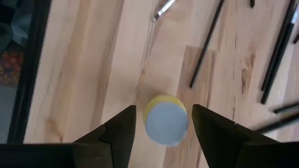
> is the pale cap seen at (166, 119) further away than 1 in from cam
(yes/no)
Yes
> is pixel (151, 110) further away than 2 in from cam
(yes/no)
Yes
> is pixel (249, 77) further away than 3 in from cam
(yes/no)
Yes
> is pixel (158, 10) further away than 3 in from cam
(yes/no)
Yes
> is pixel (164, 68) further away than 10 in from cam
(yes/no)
No
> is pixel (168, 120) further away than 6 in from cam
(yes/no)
No
